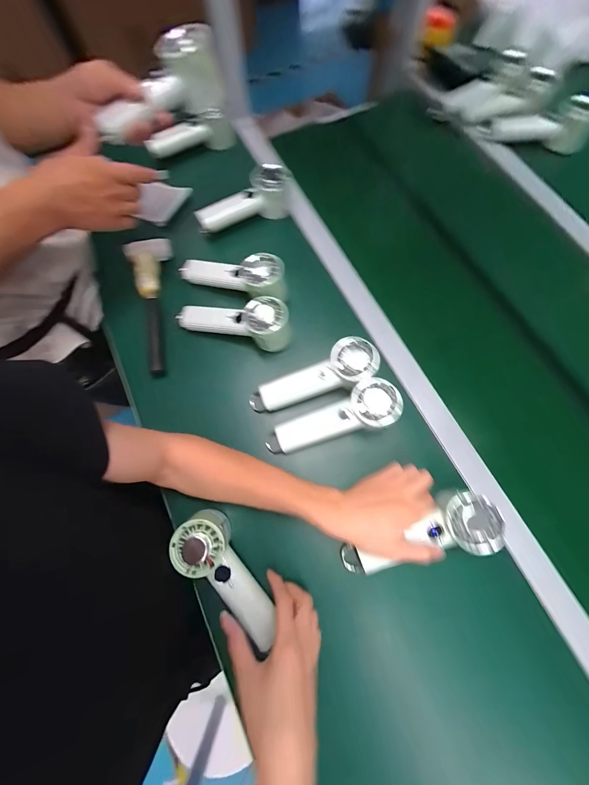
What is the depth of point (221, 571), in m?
0.339
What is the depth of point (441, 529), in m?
0.343
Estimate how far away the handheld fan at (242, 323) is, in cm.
47.0
